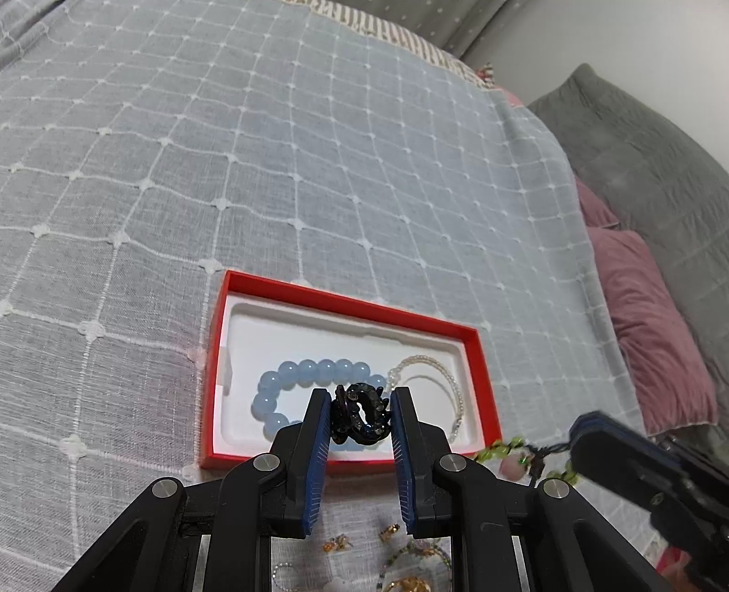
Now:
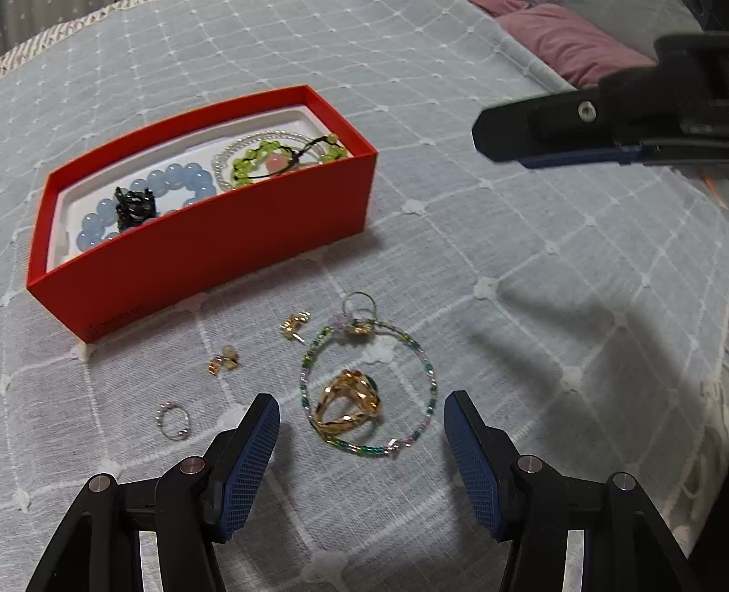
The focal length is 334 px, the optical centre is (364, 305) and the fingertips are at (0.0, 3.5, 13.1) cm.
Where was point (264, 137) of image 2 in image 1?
[427, 363]
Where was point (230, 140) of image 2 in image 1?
[402, 349]
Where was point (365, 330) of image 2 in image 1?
[431, 551]
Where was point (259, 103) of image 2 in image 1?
[437, 325]
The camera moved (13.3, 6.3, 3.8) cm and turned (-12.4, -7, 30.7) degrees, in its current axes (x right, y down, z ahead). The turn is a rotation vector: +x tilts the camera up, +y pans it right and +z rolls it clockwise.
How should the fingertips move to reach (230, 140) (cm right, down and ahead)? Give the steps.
Same point in image 1: (402, 349)
Lens distortion: too large to triangulate
Depth ≈ 17.4 cm
Right of the camera ≈ -8.2 cm
Down from the camera ≈ -10.1 cm
From the fingertips = (right, down, depth) − fingertips = (-8.2, -10.1, 17.4) − (0.0, 3.5, 13.1) = (-8.2, -13.6, 4.3) cm
Between the fingers? no
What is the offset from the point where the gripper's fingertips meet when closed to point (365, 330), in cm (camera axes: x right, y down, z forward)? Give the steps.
Same point in image 1: (431, 551)
Lens distortion: too large to triangulate
Depth ≈ 16.2 cm
Right of the camera = (x − centre x) × depth / focal length = (365 − 364) × 16.2 / 334 = 0.0 cm
Down from the camera = (y − centre y) × depth / focal length = (330 − 305) × 16.2 / 334 = 1.2 cm
From the fingertips = (right, down, depth) − fingertips = (0.0, 1.2, 16.2) − (0.0, 3.5, 13.1) = (0.0, -2.3, 3.1) cm
Between the fingers? no
